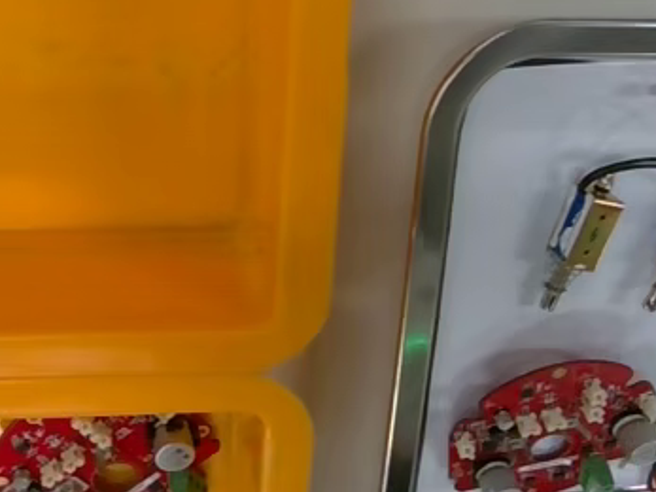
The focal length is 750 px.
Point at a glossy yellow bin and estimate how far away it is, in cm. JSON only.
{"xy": [34, 55], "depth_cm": 25.5}
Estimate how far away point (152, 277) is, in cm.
25.5
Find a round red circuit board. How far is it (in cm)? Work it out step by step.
Location: (114, 468)
Opposite edges: (0, 478), (167, 478)
Span in the image = 167 − 0 = 167 px
True span ≈ 6.9 cm
Depth = focal length × true span / span in the image = 750 × 6.9 / 167 = 31.0 cm
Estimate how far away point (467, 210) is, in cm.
28.8
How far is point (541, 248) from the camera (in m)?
0.298
